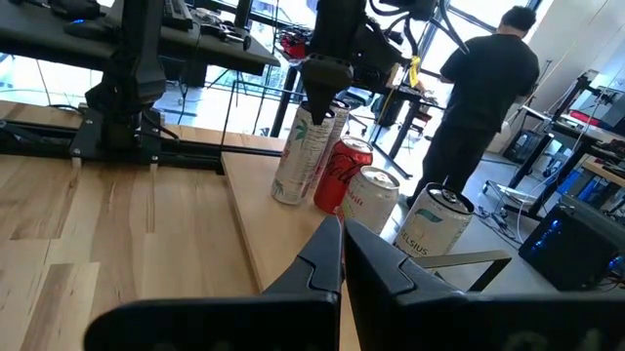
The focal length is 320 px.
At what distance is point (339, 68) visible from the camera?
338mm

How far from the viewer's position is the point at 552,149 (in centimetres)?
395.4

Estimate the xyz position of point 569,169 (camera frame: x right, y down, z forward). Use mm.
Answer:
(2164, -61, 2707)

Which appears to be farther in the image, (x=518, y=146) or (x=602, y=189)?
(x=518, y=146)

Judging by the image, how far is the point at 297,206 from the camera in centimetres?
51.0

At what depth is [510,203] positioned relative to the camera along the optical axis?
10.180ft

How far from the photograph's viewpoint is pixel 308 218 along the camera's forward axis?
0.489 meters

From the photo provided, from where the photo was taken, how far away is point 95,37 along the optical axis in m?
0.810

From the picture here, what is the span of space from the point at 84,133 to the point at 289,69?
2.099m

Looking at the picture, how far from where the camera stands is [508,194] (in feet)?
10.371

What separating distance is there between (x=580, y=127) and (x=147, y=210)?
3452 mm

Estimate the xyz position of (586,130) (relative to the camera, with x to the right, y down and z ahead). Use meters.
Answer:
(2.279, -0.394, 2.673)

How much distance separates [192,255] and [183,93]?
3.058 metres

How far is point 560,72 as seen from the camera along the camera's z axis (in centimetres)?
455.1

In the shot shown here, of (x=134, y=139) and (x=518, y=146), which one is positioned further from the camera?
(x=518, y=146)

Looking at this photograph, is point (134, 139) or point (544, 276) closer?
point (134, 139)

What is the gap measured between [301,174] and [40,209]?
0.339 metres

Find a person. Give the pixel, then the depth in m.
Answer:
[483,89], 1.741 m
